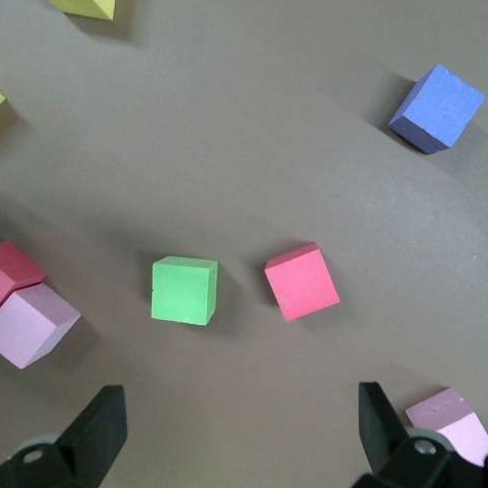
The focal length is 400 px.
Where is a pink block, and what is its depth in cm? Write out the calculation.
Position in the image: (297, 275)
Edge pixels: (275, 293), (327, 271)
Apparent size = sqrt((327 - 275)**2 + (293 - 271)**2) = 56 px
Real size ~ 5.7 cm
Distance from the camera = focal length * real size / apparent size = 400 * 5.7 / 56 = 40.7 cm
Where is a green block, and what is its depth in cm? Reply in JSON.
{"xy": [183, 280], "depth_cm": 40.6}
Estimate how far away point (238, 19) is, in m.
0.439
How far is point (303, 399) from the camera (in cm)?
47.6
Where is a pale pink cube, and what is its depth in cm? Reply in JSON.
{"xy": [445, 413], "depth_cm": 42.9}
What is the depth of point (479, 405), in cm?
46.8
